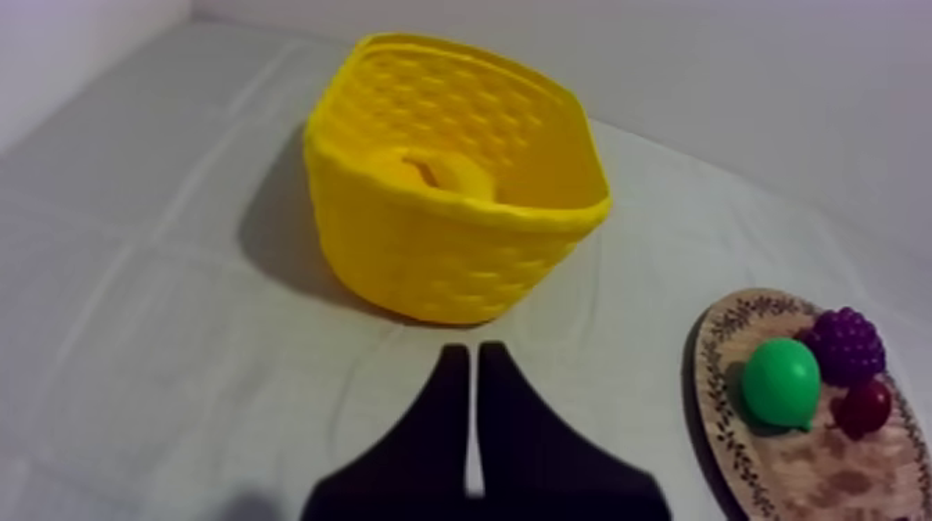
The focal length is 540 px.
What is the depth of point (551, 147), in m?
0.45
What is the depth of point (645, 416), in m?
0.36
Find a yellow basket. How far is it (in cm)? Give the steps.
Position in the image: (444, 270)
Opposite edges: (306, 128), (583, 238)
Size in pixels = √((583 - 306)² + (238 - 128)²) = 298 px
True size ≈ 18.1 cm
Depth = focal length × true size / size in pixels = 540 × 18.1 / 298 = 32.8 cm
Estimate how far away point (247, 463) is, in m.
0.26
